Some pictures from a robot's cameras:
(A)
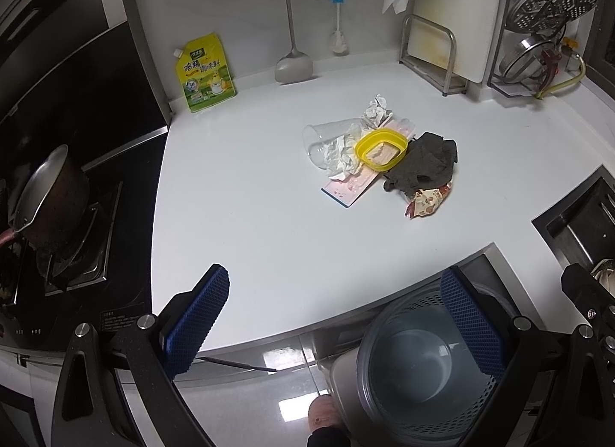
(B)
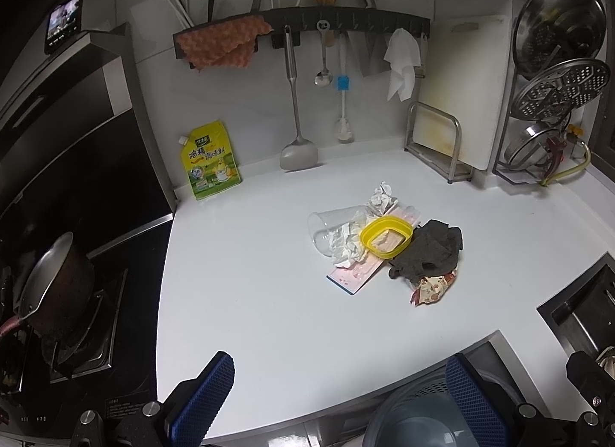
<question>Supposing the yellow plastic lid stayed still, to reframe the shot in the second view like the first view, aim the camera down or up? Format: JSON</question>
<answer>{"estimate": "down"}</answer>
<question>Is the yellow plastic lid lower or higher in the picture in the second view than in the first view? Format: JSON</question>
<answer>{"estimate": "lower"}</answer>
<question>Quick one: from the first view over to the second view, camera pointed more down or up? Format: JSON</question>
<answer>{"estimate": "up"}</answer>
